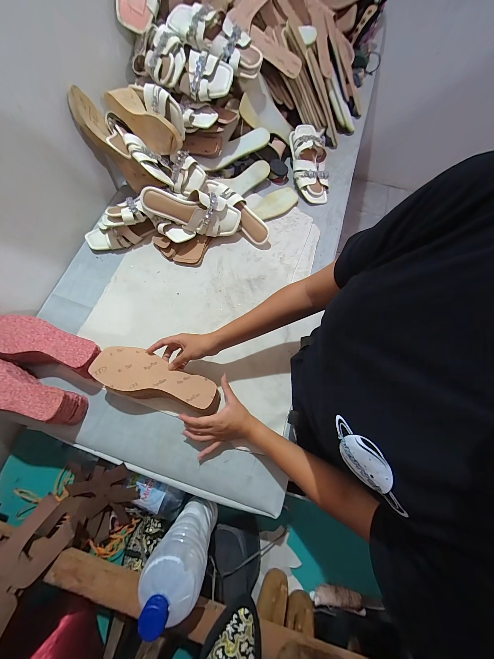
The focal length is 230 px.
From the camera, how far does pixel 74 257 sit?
636 millimetres

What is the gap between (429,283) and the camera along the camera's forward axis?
0.597ft

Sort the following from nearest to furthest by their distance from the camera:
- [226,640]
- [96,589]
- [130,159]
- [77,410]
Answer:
1. [226,640]
2. [96,589]
3. [77,410]
4. [130,159]

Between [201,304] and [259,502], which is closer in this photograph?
[259,502]

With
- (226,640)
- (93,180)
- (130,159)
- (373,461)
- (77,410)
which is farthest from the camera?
(93,180)

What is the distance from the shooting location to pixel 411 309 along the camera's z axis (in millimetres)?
189

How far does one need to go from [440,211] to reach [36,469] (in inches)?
36.74

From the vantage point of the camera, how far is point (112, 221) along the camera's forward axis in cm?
57.8

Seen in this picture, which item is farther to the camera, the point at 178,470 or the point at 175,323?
the point at 175,323

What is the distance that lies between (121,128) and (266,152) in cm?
39.5

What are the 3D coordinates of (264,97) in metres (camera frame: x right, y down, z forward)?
(0.048, -0.639, 0.640)

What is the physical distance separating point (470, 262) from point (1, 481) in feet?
3.253

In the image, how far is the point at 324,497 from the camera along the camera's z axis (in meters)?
0.333

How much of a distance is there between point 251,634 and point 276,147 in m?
1.059

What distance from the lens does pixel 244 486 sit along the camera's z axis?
0.452 m

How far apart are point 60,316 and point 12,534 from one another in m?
0.434

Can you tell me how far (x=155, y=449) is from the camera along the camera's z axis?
0.476 metres

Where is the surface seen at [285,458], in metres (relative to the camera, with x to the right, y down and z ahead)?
(0.065, 0.217, 0.390)

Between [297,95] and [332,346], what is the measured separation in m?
0.796

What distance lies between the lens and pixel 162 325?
57.7cm

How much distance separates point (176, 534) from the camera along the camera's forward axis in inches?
14.92

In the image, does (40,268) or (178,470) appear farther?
(40,268)

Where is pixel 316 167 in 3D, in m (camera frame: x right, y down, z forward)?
(0.207, -0.482, 0.689)
